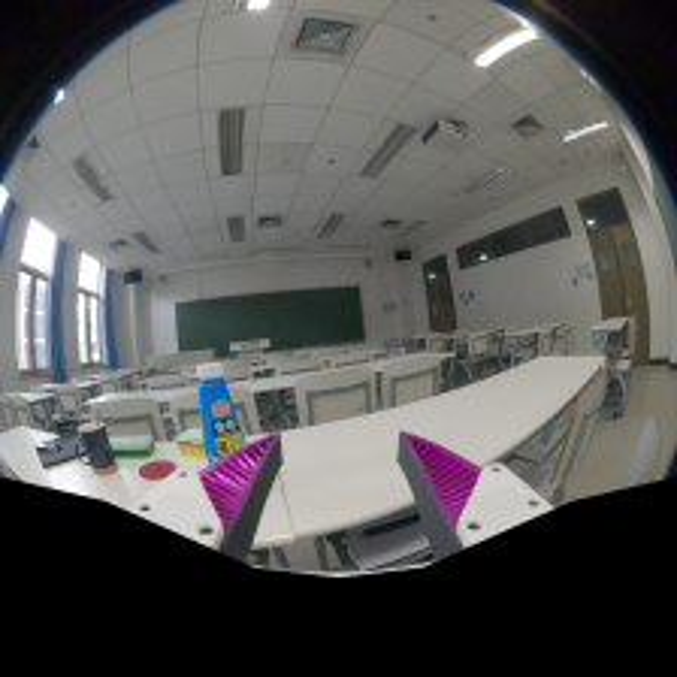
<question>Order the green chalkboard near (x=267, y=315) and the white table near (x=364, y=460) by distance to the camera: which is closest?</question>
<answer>The white table, by the look of it.</answer>
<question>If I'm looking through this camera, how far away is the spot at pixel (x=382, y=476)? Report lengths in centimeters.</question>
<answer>That's 38 cm.</answer>
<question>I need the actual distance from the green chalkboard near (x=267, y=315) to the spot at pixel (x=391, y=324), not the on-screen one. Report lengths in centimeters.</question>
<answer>Somewhere around 348 cm.</answer>
